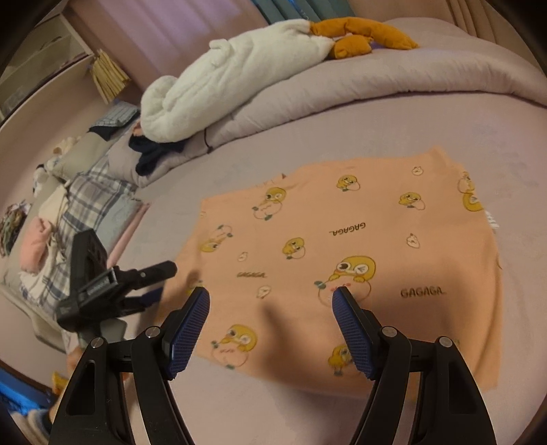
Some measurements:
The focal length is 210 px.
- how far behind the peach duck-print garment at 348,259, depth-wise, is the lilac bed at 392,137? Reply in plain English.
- I'd say 6 centimetres.
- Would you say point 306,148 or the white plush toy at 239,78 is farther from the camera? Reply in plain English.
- The white plush toy at 239,78.
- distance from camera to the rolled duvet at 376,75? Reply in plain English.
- About 26 centimetres.
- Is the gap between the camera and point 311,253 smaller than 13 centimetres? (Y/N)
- N
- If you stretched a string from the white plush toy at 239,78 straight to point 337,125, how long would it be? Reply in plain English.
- 25 centimetres
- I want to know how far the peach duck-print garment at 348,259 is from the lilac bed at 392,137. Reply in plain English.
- Estimated: 19 centimetres.
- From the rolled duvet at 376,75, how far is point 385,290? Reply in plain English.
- 36 centimetres or so.
